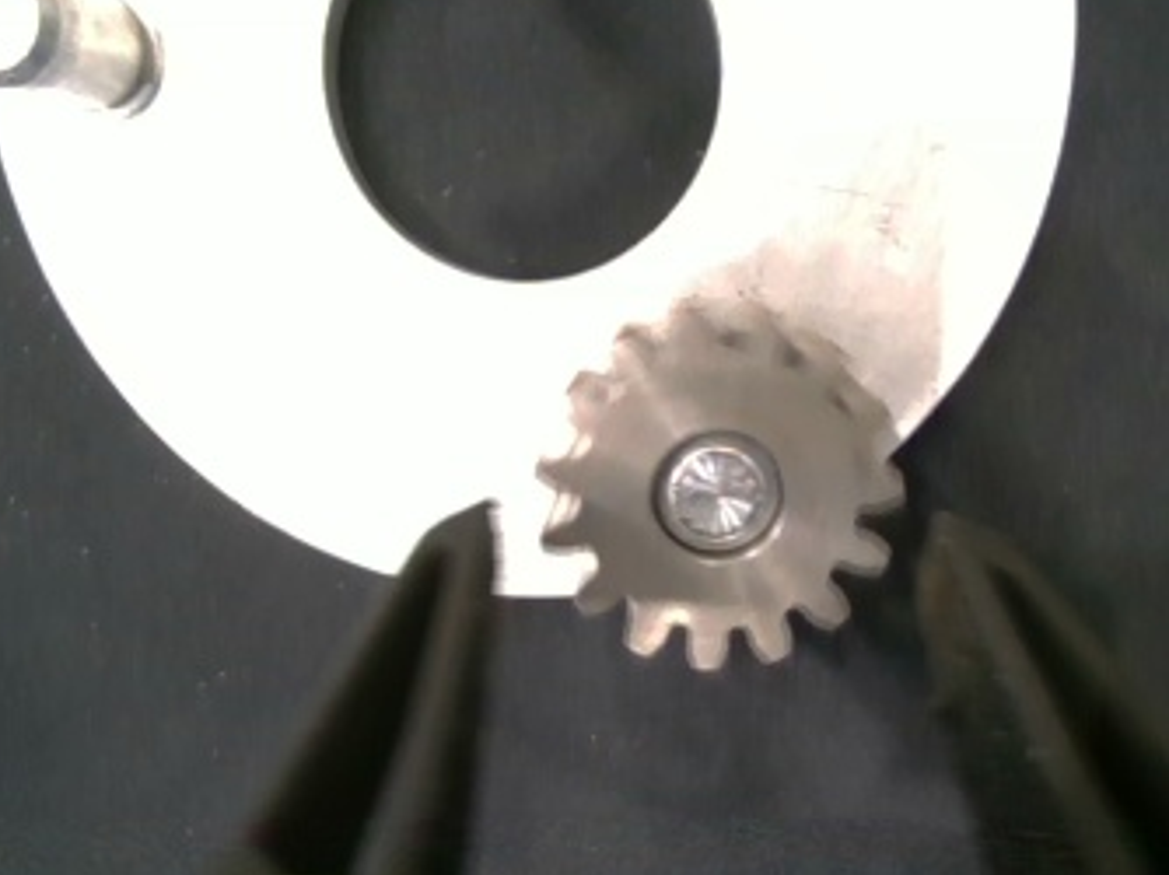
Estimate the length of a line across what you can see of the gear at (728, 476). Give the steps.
Actual size ≈ 3.6 cm
Opposite edges: (620, 603), (837, 351)
Size in pixels = √((837 − 620)² + (603 − 351)²) = 333 px
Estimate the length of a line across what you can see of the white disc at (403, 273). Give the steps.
Actual size ≈ 12.7 cm
Opposite edges: (47, 273), (1016, 273)
Size in pixels = 1016 − 47 = 969 px
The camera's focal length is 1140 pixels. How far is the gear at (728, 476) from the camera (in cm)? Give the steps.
Distance from the camera = focal length × actual size / size in pixels = 1140 × 3.6 / 333 = 12.3 cm
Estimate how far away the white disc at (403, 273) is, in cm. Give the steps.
Distance from the camera = focal length × actual size / size in pixels = 1140 × 12.7 / 969 = 14.9 cm
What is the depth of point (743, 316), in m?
0.123
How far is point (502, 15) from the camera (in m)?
0.145
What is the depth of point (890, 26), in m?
0.138
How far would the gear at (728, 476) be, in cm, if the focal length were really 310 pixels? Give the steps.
Distance from the camera = focal length × actual size / size in pixels = 310 × 3.6 / 333 = 3.4 cm
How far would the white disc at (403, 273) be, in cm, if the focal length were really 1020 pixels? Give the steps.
Distance from the camera = focal length × actual size / size in pixels = 1020 × 12.7 / 969 = 13.4 cm
